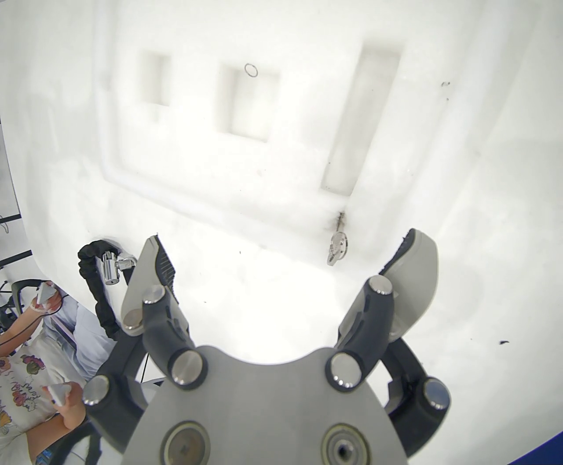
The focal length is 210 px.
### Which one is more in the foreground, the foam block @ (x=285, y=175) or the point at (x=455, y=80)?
point at (x=455, y=80)

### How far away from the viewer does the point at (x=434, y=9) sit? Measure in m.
0.096

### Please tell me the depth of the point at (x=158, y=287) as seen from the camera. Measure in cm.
8.7

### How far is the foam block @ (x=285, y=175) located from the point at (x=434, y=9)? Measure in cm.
12.5

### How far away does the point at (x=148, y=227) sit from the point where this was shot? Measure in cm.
29.2

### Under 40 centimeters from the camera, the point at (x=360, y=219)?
Yep

